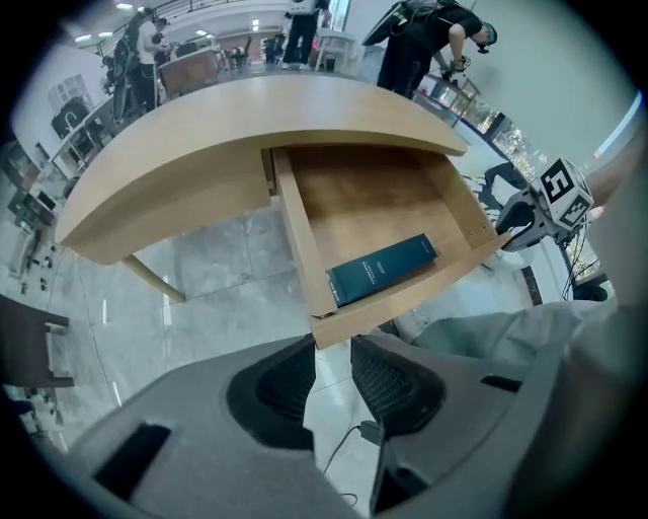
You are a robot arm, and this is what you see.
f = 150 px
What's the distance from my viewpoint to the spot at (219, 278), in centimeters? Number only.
47.3
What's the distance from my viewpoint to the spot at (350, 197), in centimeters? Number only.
22.9
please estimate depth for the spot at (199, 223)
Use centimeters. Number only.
19.8
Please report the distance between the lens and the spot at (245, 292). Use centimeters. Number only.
46.5
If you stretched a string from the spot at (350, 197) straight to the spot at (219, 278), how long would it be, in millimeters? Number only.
514
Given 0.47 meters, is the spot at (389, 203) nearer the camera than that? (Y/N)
Y
